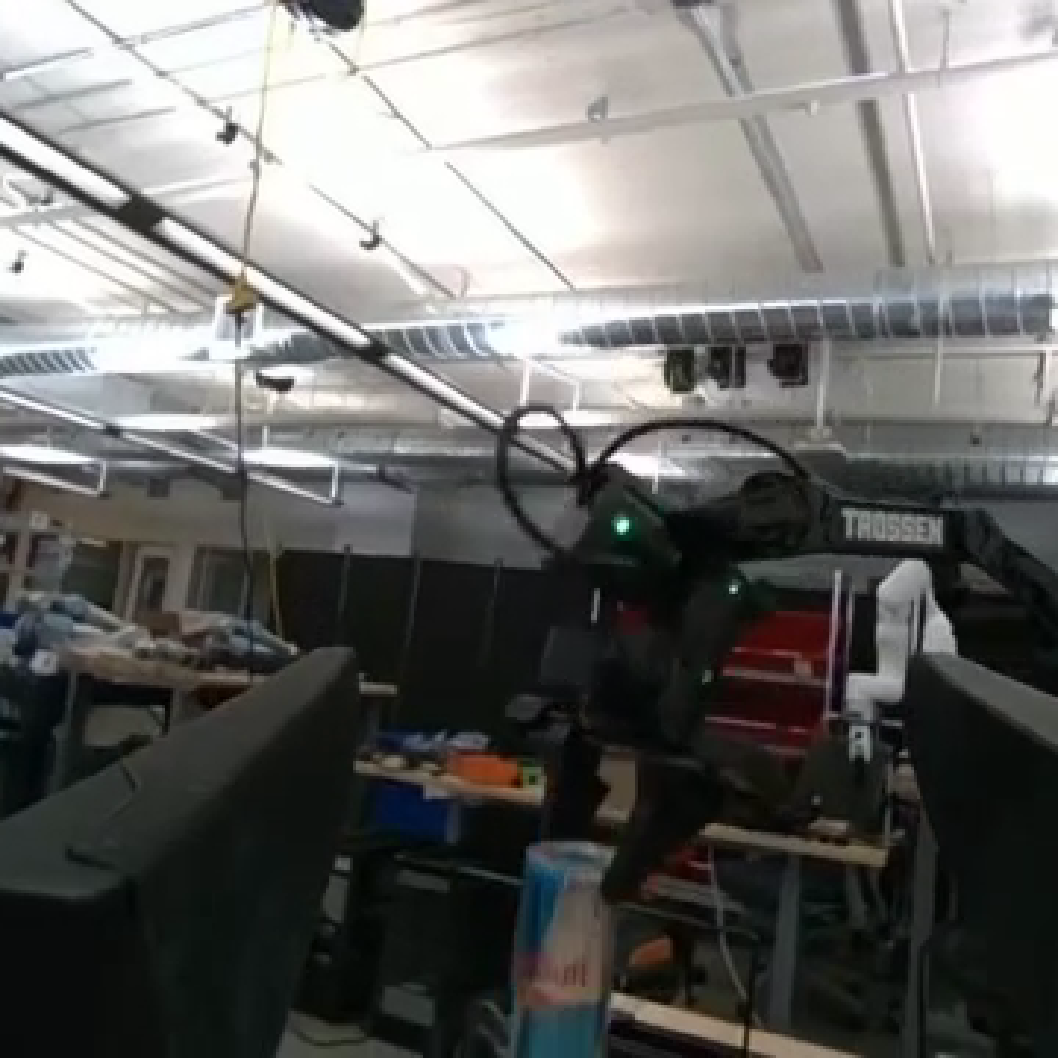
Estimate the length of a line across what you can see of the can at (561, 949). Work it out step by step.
Real size ≈ 5.3 cm
Edges: (515, 949), (612, 949)
Size in pixels = 612 - 515 = 97 px
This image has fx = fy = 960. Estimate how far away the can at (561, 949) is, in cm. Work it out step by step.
Depth = focal length · real size / size in pixels = 960 · 5.3 / 97 = 52.5 cm
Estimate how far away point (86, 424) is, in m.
5.163
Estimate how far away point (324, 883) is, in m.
0.091
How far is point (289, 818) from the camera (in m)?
0.080
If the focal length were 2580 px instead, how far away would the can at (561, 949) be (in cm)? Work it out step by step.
Depth = focal length · real size / size in pixels = 2580 · 5.3 / 97 = 141.0 cm
